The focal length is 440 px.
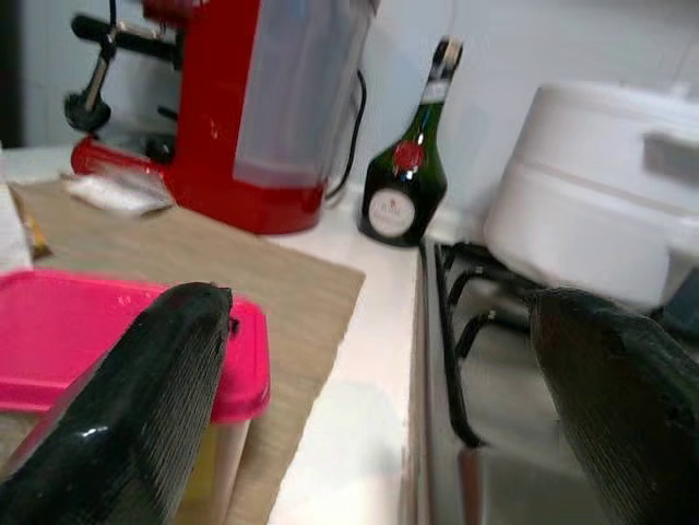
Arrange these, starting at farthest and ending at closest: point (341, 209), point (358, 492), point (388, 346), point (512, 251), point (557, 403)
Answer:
point (341, 209)
point (512, 251)
point (388, 346)
point (358, 492)
point (557, 403)

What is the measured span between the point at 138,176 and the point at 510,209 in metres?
0.365

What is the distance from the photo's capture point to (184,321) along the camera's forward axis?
73mm

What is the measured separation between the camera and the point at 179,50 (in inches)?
18.87

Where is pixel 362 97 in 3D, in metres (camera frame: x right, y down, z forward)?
(0.016, -0.204, 0.571)

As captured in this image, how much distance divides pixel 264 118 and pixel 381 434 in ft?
1.012

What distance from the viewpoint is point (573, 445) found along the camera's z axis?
0.281 ft

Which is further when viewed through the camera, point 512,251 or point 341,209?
point 341,209

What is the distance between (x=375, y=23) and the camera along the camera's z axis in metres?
0.558

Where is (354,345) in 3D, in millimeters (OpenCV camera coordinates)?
(3, 61, 305)

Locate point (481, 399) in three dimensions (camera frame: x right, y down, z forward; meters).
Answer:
(0.076, 0.083, 0.256)

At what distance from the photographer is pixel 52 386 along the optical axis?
0.118 metres

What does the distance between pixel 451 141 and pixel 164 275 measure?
16.18 inches

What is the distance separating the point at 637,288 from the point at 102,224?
454 millimetres

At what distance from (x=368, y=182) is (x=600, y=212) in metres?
0.259

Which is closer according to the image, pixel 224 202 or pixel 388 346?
pixel 388 346

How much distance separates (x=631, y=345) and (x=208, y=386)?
75 mm

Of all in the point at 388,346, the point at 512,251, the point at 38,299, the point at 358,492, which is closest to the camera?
the point at 38,299

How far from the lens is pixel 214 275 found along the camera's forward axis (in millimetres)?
347

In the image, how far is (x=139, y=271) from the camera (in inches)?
12.61

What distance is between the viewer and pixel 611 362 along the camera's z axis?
71 mm

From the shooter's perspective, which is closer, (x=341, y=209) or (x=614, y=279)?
(x=614, y=279)

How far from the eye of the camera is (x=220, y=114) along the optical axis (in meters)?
0.418
